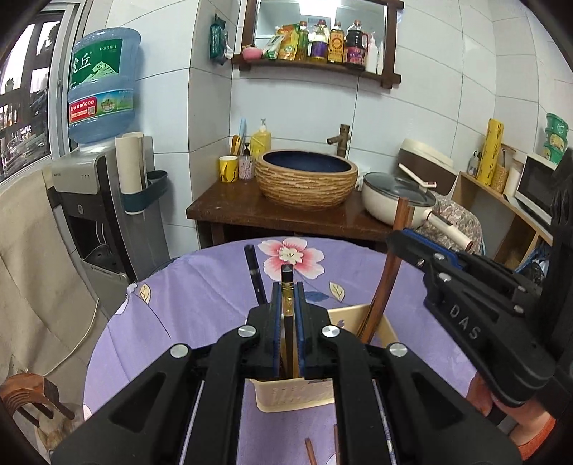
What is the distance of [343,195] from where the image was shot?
71.8 centimetres

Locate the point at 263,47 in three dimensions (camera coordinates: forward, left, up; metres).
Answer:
(0.745, 0.108, 0.848)

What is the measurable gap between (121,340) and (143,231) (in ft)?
1.701

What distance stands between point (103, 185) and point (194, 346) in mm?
499

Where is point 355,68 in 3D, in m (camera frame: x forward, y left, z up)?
(0.685, -0.280, 0.668)

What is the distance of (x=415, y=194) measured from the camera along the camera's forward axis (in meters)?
0.641

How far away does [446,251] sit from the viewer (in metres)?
0.124

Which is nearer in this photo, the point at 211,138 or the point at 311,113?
the point at 211,138

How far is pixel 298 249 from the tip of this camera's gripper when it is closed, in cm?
41.5

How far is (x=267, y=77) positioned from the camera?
2.718ft

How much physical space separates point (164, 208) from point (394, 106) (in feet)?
3.674

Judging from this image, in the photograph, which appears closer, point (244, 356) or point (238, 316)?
point (244, 356)

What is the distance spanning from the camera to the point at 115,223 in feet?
1.710

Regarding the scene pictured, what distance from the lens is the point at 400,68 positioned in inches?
28.33

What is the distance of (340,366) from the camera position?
0.060 meters

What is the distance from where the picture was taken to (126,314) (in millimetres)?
309

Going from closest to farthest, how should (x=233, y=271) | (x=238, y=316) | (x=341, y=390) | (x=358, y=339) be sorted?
(x=341, y=390), (x=358, y=339), (x=238, y=316), (x=233, y=271)

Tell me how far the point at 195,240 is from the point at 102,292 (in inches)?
20.10

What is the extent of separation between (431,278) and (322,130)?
3.239ft

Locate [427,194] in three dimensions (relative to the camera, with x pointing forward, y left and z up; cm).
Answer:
(65.6, -50.0, 13.3)

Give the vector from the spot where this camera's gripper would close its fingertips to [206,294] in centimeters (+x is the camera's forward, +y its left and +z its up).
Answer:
(25.7, 15.1, -8.5)

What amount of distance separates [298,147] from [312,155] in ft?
0.387

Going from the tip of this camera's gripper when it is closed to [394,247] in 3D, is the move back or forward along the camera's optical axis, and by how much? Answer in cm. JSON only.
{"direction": "forward", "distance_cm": 1.9}

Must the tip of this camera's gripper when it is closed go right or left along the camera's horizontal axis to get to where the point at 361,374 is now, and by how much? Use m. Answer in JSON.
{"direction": "right", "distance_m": 0.023}

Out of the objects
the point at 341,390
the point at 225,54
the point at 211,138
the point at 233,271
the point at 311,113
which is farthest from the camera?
the point at 311,113

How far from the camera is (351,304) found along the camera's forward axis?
0.401 m

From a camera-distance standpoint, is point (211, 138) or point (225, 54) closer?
point (225, 54)
